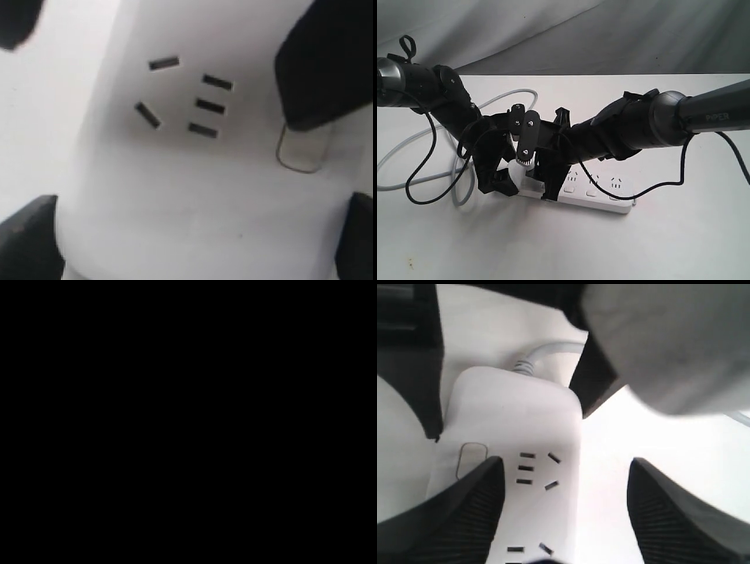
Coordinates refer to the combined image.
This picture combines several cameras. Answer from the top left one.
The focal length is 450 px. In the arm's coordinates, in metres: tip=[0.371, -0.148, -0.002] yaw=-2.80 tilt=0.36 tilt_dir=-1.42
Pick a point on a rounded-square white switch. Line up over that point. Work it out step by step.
Rounded-square white switch: at (301, 150)
Going straight down, the gripper lands at: (203, 244)
Error right in the image ≈ 0.022 m
Error up in the image ≈ 0.026 m
Image right, in the arm's axes = (cos(yaw), sin(yaw)) = (cos(-2.80), sin(-2.80)) = (-0.942, -0.335)
Image up, in the arm's axes = (-sin(yaw), cos(yaw)) = (0.335, -0.942)
Move = error right * image right + error up * image up = 0.022 * (-0.942, -0.335) + 0.026 * (0.335, -0.942) = (-0.012, -0.032) m
Goal = tip + move = (0.371, -0.148) + (-0.012, -0.032) = (0.359, -0.180) m
Distance to move = sqrt((-0.012)^2 + (-0.032)^2) = 0.034 m
Lined up before the move (within 0.02 m)? 0.034 >= 0.02, so no
